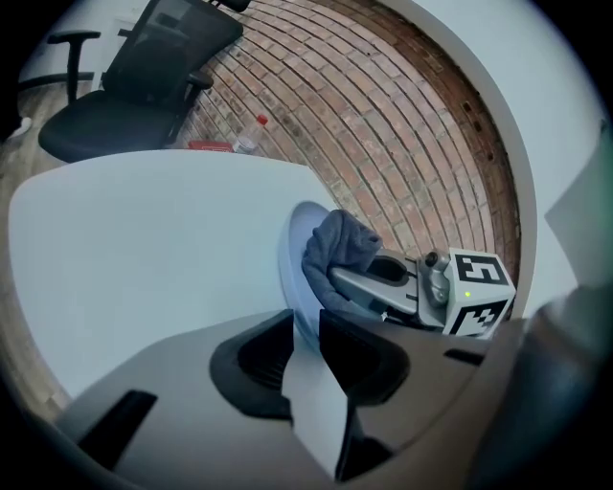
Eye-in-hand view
Which object lies further away from the lens, the cloth at (340, 248) or the spot at (385, 130)? Tell me briefly.

The spot at (385, 130) is further away.

Which has more distance from the camera: the spot at (329, 251) or the spot at (279, 165)? Tell me briefly.

That's the spot at (279, 165).

Given 0.3 m, is the spot at (389, 160) nearer the camera than that?

no

Given the spot at (254, 215) and the spot at (413, 200), return the one farther from the camera. Tell me briefly.

I'd go with the spot at (413, 200).

Distance between the spot at (389, 160) and the cloth at (340, 248) please
Tell me briefly.

Just about 0.438 m.

